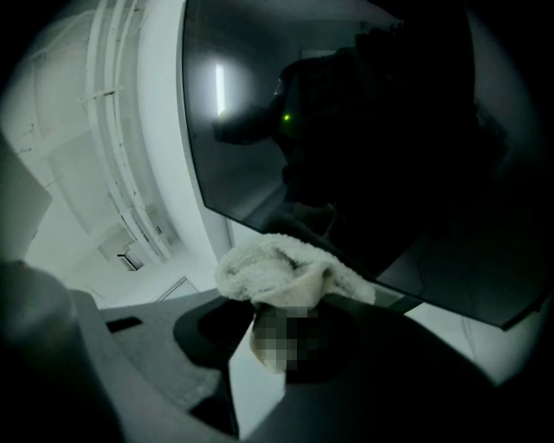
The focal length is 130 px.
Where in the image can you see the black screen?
[346,146]

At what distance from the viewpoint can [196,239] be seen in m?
1.067

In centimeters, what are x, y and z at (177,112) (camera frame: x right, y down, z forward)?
(-39.0, -45.3, 38.4)

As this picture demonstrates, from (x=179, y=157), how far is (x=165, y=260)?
5.509 ft

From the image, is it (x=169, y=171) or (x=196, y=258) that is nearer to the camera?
(x=169, y=171)

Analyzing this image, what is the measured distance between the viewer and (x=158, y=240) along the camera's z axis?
4.394 ft

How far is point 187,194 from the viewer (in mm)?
681

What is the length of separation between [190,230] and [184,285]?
2.755ft

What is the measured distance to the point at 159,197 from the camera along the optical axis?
4.475 ft

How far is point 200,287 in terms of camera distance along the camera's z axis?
1.320 meters

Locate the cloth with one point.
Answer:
(281, 270)

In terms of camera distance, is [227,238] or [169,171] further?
[227,238]

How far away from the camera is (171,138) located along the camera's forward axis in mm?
500

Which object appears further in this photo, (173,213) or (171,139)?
(173,213)

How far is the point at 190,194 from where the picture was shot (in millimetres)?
652

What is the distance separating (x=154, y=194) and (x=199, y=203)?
1337 millimetres

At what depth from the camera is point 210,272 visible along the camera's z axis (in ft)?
4.868

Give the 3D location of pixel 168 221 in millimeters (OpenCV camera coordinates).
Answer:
(-1536, 20, 1670)

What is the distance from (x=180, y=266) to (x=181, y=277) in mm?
166
